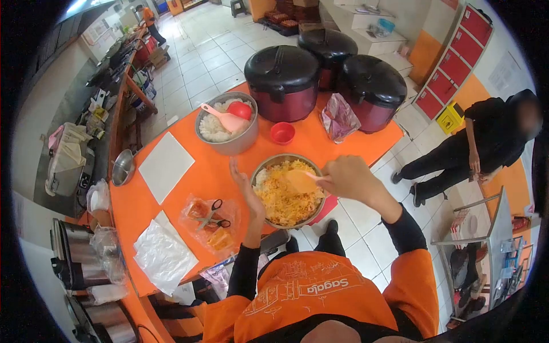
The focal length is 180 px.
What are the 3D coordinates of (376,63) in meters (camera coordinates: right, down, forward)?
(0.363, -0.406, 0.479)

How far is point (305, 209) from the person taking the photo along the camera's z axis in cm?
48.9

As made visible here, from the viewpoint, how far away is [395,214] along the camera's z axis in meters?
0.253

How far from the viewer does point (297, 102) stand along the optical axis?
588 mm

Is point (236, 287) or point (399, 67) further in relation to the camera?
point (399, 67)

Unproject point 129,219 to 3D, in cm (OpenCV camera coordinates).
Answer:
(-69.6, 22.0, 57.8)

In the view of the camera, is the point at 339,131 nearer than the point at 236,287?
No

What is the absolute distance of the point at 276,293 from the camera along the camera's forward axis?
268mm

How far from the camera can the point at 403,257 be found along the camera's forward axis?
243 millimetres

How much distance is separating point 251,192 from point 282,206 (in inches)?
6.82

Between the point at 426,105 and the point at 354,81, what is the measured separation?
7.014 feet

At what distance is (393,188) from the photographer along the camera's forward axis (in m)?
1.469

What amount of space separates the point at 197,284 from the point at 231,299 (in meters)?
1.133

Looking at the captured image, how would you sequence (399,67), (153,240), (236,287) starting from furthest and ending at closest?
(399,67)
(153,240)
(236,287)

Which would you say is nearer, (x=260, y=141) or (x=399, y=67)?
(x=260, y=141)

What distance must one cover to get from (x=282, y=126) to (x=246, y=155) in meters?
0.176

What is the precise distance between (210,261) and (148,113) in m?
2.438

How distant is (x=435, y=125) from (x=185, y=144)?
9.653 feet

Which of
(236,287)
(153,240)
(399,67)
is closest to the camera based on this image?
(236,287)

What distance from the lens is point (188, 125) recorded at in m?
0.741

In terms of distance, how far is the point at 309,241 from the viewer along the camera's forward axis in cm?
130.6

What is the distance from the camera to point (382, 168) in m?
1.485

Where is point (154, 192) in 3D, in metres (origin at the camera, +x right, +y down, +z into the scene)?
(-0.552, 0.089, 0.639)
